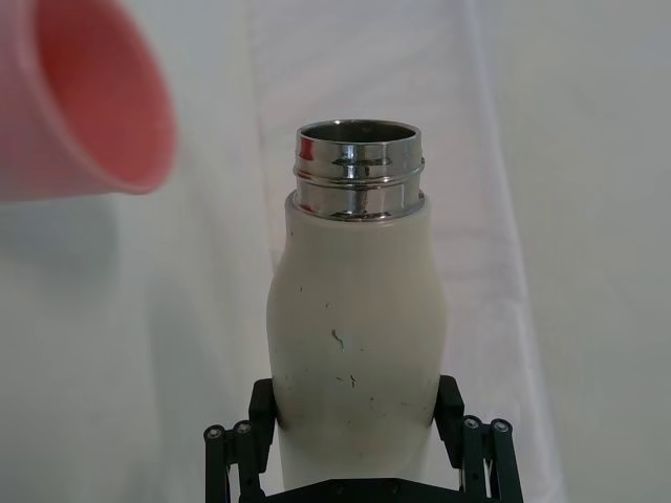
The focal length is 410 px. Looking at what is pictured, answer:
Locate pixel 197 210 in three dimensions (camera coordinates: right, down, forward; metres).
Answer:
(-0.121, -0.041, 0.352)

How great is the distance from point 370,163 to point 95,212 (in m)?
0.188

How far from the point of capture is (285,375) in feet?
0.467

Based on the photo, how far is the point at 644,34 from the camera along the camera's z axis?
22.13 inches

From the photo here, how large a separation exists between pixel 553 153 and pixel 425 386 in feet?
1.789

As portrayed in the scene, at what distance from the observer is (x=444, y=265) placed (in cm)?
48.3

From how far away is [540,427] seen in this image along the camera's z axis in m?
0.456

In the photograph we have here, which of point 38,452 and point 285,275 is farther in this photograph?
point 38,452

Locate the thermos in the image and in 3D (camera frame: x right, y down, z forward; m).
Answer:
(356, 335), at (0.005, 0.024, 0.125)

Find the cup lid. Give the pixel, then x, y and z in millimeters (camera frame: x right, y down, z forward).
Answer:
[89, 105], at (-96, -59, 158)

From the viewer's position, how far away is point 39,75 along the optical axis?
0.333ft

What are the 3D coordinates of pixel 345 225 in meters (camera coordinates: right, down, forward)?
(0.002, -0.009, 0.114)

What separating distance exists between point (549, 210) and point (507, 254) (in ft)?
0.507

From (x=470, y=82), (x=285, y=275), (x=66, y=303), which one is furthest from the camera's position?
(x=470, y=82)

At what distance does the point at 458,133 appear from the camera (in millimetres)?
492

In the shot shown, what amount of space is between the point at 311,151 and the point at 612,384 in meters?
0.600

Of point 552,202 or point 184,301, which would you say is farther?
point 552,202

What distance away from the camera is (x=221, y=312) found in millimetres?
364

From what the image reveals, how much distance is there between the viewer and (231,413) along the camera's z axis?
0.352 metres
